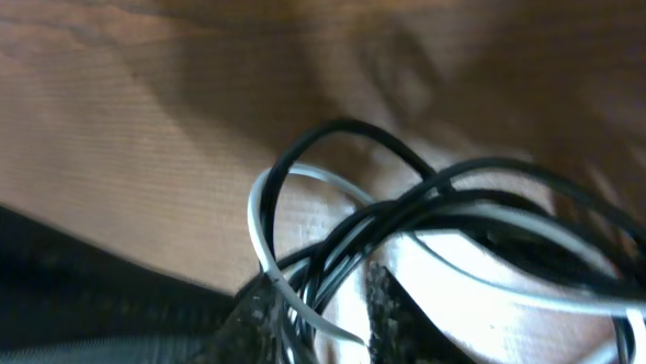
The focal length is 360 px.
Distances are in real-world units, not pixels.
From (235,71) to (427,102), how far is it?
8.7 cm

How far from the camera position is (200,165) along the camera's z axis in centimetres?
18.6

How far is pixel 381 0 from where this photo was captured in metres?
0.129

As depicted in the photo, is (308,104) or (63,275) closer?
(63,275)

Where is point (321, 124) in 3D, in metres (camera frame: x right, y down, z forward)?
(-0.001, -0.025, 0.151)

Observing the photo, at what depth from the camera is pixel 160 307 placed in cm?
9.5

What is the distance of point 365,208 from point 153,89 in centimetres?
13.0

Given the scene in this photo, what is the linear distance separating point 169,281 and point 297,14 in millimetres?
111

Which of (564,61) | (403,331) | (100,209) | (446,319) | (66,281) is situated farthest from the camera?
(100,209)

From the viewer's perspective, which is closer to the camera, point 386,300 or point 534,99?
point 386,300

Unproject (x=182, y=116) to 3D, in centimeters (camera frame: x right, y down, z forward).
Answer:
(-7.3, -3.4, 18.2)

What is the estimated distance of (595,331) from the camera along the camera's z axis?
12.8 centimetres

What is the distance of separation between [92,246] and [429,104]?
11.9 cm

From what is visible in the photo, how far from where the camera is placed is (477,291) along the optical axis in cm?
14.2

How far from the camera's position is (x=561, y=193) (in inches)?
4.76

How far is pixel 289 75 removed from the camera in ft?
0.497

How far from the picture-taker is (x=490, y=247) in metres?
0.131

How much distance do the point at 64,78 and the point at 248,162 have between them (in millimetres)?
143

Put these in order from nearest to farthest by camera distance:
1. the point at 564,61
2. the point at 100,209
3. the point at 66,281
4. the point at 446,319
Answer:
the point at 66,281 < the point at 564,61 < the point at 446,319 < the point at 100,209

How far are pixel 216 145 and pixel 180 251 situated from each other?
75mm

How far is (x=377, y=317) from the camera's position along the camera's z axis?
0.076 metres

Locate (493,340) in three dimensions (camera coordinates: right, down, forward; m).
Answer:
(0.068, 0.064, 0.145)

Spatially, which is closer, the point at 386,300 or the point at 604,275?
the point at 386,300
